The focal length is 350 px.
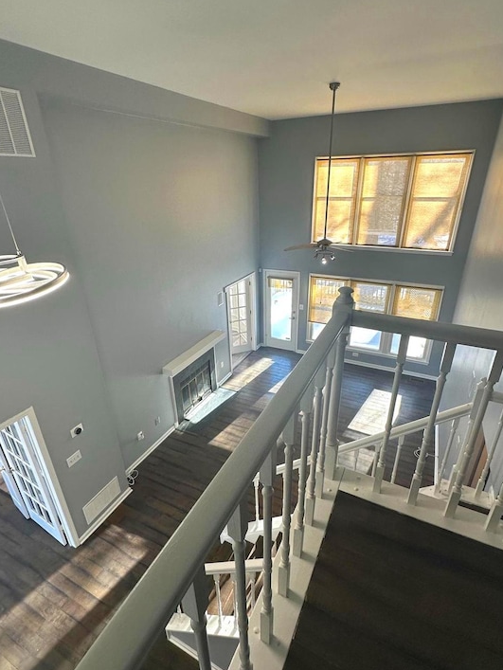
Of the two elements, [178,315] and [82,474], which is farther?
[178,315]

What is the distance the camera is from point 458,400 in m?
4.29

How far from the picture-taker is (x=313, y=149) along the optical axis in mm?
6324

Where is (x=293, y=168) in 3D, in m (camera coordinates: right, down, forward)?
(0.80, -3.19, 6.63)

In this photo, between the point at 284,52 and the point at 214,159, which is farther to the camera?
the point at 214,159

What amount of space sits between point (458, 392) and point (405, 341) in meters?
3.49

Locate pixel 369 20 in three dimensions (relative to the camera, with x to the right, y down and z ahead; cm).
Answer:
(80, -212, 234)

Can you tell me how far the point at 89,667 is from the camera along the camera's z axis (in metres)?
0.44

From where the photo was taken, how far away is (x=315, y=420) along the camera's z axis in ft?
4.40

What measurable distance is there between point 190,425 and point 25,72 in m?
4.79

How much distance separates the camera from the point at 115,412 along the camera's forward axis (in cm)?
444

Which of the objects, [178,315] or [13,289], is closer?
[13,289]

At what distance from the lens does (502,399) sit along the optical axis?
5.33 ft

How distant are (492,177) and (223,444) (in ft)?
17.7

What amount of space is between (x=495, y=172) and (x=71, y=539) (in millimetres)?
6796

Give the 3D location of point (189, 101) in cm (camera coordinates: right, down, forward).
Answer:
(-78, -297, 440)

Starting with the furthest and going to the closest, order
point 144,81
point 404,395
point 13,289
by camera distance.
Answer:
point 404,395 > point 144,81 > point 13,289

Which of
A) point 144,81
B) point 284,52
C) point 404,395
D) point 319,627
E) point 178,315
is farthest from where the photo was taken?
point 404,395

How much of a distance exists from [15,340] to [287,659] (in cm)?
298

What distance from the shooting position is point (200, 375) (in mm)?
6167

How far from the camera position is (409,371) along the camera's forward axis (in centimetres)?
708

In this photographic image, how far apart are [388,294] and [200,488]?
4.87 meters

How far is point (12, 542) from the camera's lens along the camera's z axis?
12.7 feet
